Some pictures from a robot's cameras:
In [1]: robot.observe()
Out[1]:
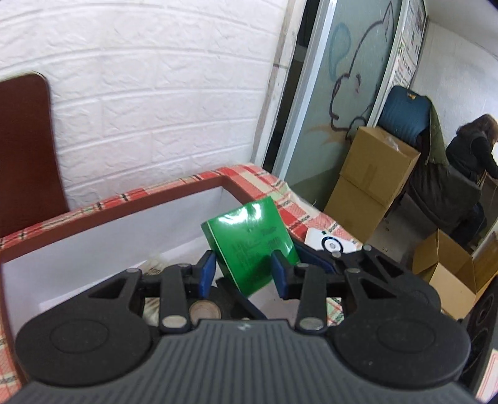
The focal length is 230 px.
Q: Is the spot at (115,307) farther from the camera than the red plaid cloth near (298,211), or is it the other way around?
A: The red plaid cloth near (298,211) is the more distant one.
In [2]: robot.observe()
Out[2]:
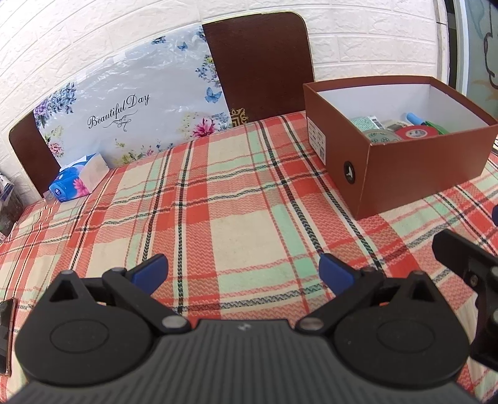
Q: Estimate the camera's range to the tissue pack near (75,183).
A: The tissue pack near (75,183) sits about 41.3 centimeters away.
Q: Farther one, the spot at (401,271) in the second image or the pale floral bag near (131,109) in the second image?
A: The pale floral bag near (131,109) in the second image sits farther back.
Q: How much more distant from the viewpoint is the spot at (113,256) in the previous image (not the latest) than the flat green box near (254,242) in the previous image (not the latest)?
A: The spot at (113,256) in the previous image (not the latest) sits 8.3 centimeters further back.
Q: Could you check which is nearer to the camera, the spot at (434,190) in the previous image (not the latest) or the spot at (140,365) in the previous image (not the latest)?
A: The spot at (140,365) in the previous image (not the latest) is nearer the lens.
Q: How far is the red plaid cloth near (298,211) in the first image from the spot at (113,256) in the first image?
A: I'd say 33.0 centimeters.
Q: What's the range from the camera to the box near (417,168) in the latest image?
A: About 19.5 centimeters.
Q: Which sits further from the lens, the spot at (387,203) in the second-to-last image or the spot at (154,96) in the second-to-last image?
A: The spot at (387,203) in the second-to-last image sits farther back.
